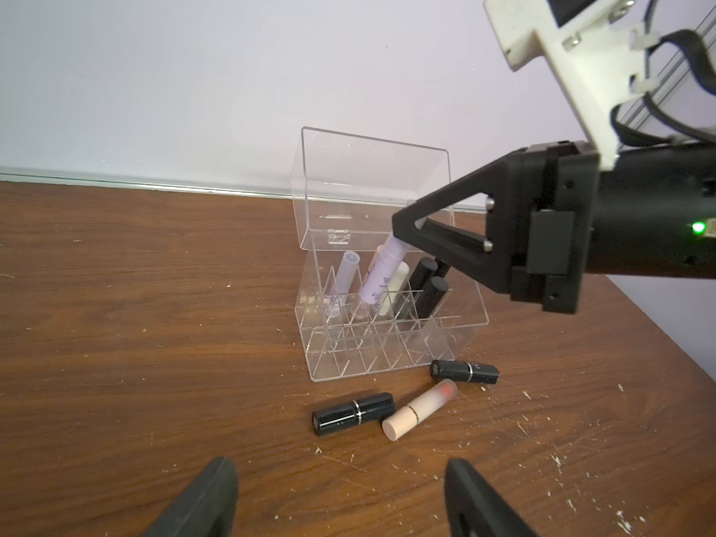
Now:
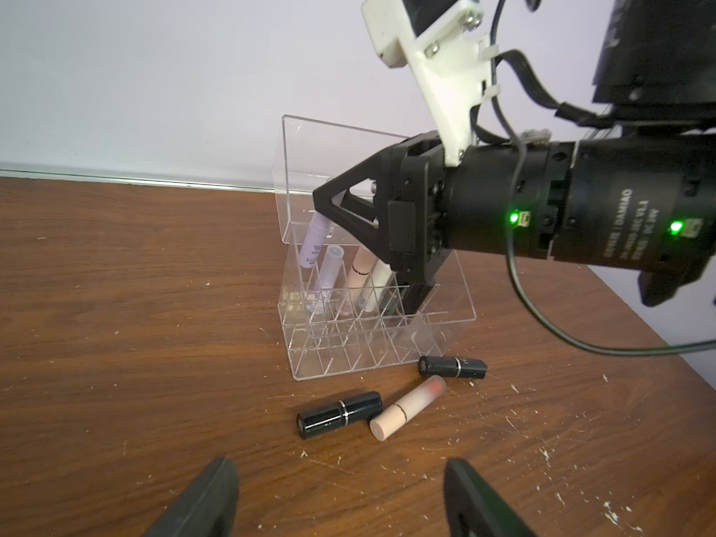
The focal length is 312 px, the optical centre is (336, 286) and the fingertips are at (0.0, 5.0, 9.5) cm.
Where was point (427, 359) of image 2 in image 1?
[439, 362]
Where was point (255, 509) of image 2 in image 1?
[271, 500]
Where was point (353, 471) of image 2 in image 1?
[365, 468]
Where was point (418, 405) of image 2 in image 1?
[430, 407]
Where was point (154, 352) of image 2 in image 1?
[179, 349]
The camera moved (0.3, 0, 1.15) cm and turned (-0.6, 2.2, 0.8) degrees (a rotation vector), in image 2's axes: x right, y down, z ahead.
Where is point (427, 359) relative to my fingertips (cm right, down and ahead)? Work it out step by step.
In image 1: (439, 362)
Lens distortion: small
With the camera's turn undone = (439, 362) rotated by (0.6, -2.2, -0.8) degrees = (427, 356)
Shift in y = 356 - 359 = -3 px, too small to triangulate
Depth ~ 33.3 cm
Right of the camera ~ 9.8 cm
Down from the camera ~ 7.2 cm
Offset = (right, down, depth) - fingertips = (9.8, 7.2, 33.3) - (0.0, 5.0, 9.5) = (9.8, 2.2, 23.8) cm
Between the fingers? no
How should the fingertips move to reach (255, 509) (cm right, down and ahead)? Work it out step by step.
In image 1: (271, 500)
Lens distortion: small
With the camera's turn undone = (271, 500) rotated by (0.6, -2.2, -0.8) degrees = (262, 498)
Shift in y = 498 - 509 = -11 px
Pixels from centre = 498 - 286 = 212 px
Depth = (focal length * move down - pixels from centre * move ahead) / shift = (312 * 0 - 212 * 1.15) / (-11) = (0 - 243.8) / (-11) = -243.8 / (-11) = 22.2 cm
Right of the camera ~ -5.8 cm
Down from the camera ~ 14.8 cm
Offset = (right, down, depth) - fingertips = (-5.8, 14.8, 22.2) - (0.0, 5.0, 9.5) = (-5.8, 9.8, 12.7) cm
Between the fingers? no
